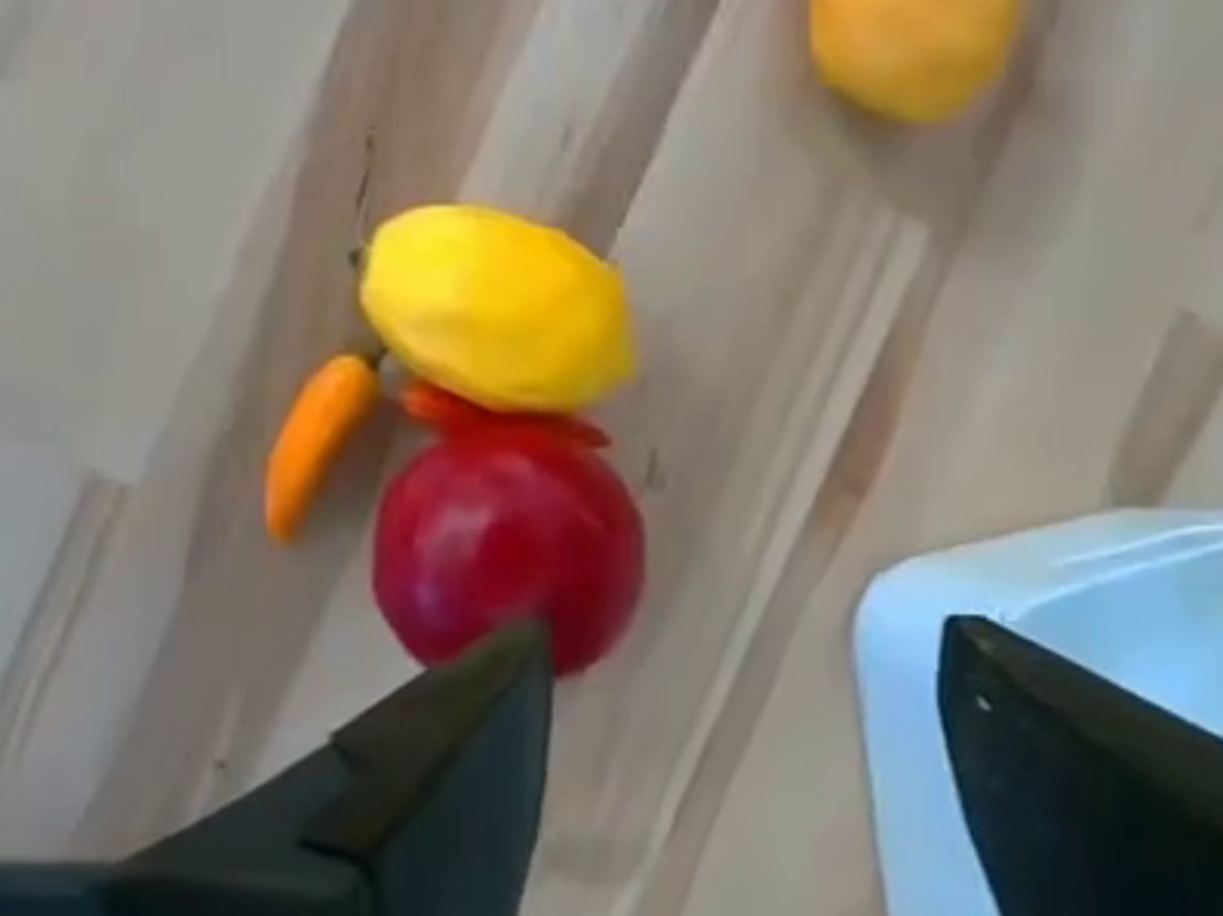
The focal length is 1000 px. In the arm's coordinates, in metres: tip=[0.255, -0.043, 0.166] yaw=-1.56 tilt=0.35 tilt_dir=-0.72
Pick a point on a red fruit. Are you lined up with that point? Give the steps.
Red fruit: at (511, 542)
Where the gripper would land: (581, 527)
Offset right in the picture ≈ -0.017 m
Offset up in the picture ≈ -0.003 m
Picture right, in the arm's axes = (cos(yaw), sin(yaw)) = (cos(-1.56), sin(-1.56)) = (0.011, -1.000)
Picture up, in the arm's axes = (-sin(yaw), cos(yaw)) = (1.000, 0.011)
Move = offset right · picture right + offset up · picture up = -0.017 · (0.011, -1.000) + (-0.003) · (1.000, 0.011) = (-0.003, 0.017) m
New position = tip + move = (0.255, -0.043) + (-0.003, 0.017) = (0.252, -0.026) m
Distance to move = √((-0.003)² + 0.017²) = 0.017 m
Lined up (within 0.02 m)? 0.017 < 0.02, so yes
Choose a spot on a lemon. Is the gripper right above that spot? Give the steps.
Lemon: at (493, 302)
Where the gripper would land: (581, 527)
Offset right in the picture ≈ -0.019 m
Offset up in the picture ≈ 0.052 m
Picture right, in the arm's axes = (cos(yaw), sin(yaw)) = (cos(-1.56), sin(-1.56)) = (0.011, -1.000)
Picture up, in the arm's axes = (-sin(yaw), cos(yaw)) = (1.000, 0.011)
Move = offset right · picture right + offset up · picture up = -0.019 · (0.011, -1.000) + 0.052 · (1.000, 0.011) = (0.052, 0.020) m
New position = tip + move = (0.255, -0.043) + (0.052, 0.020) = (0.307, -0.023) m
Distance to move = √(0.052² + 0.020²) = 0.056 m
Lined up (within 0.02 m)? 0.056 ≥ 0.02, so no
